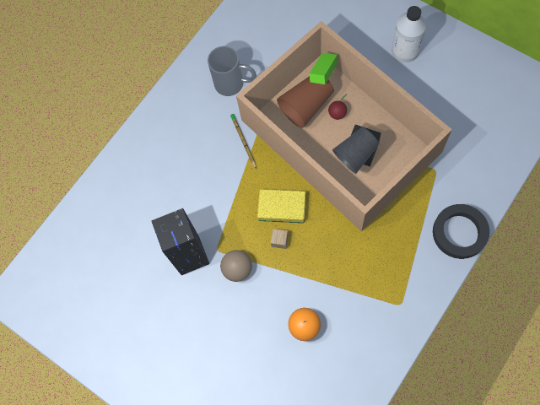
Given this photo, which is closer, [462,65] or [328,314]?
[328,314]

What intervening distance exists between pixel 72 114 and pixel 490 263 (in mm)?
1439

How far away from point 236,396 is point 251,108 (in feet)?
1.967

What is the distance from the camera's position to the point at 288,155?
1.512 metres

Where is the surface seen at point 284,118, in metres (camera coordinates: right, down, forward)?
(0.034, -0.193, 1.594)

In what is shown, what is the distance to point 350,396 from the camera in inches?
54.59

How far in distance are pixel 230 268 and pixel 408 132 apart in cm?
51.1

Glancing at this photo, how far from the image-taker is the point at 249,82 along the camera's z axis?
160.4cm

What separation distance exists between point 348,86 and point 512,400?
102.5cm

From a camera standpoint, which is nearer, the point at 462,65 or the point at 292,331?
the point at 292,331

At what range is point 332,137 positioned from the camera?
1.571 metres

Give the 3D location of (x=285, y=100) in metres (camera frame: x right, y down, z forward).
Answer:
(0.034, -0.222, 1.515)

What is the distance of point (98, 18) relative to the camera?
245.9 centimetres

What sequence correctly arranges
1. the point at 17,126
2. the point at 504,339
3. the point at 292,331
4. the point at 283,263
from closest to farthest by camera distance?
1. the point at 292,331
2. the point at 283,263
3. the point at 504,339
4. the point at 17,126

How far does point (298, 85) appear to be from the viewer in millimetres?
1538

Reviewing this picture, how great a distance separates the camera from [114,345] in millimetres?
1450

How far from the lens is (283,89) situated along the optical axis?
1619 millimetres
